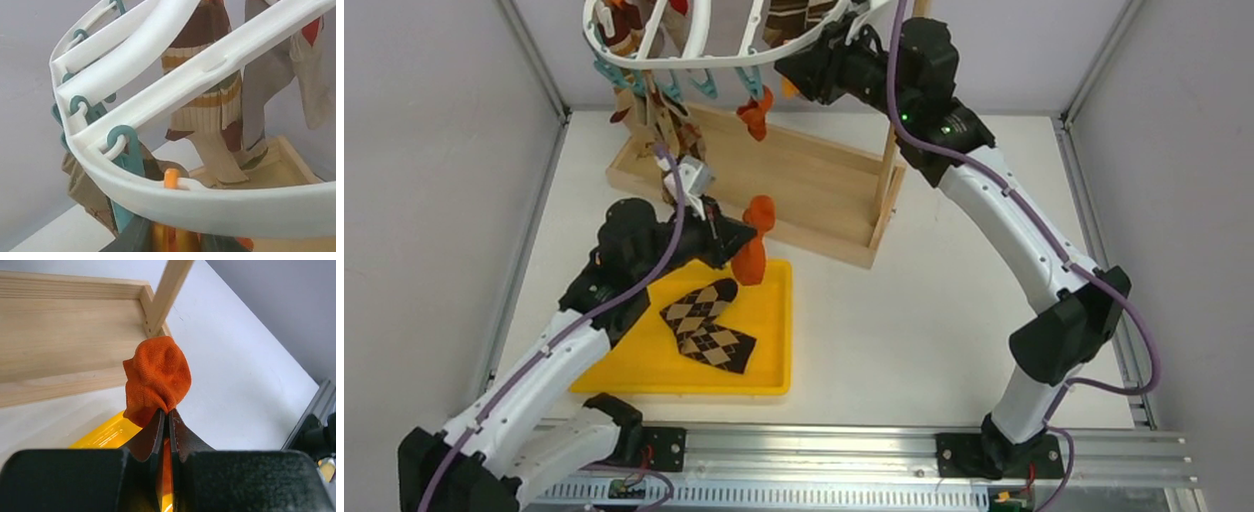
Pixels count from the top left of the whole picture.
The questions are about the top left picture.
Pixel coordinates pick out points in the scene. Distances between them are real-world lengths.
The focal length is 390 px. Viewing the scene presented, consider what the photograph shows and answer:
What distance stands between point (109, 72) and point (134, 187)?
126mm

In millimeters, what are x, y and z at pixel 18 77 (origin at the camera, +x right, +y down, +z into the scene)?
(-252, -79, 671)

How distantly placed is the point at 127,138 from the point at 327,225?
87mm

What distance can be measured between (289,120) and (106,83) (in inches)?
22.41

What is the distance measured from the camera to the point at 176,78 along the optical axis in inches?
6.81

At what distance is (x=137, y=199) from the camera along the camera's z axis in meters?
0.124

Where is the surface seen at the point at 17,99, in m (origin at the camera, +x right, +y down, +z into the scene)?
(-0.260, -0.044, 0.684)

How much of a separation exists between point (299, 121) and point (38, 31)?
481mm

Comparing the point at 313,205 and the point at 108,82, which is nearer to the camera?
the point at 313,205

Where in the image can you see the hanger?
(257,214)

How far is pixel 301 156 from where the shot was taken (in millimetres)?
660

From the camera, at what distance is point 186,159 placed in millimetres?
798

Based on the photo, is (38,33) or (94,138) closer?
(94,138)

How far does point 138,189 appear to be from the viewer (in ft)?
0.398

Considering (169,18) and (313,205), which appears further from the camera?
(169,18)

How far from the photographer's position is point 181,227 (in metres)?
0.118

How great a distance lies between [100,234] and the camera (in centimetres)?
70.4

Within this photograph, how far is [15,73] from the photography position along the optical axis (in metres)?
0.665
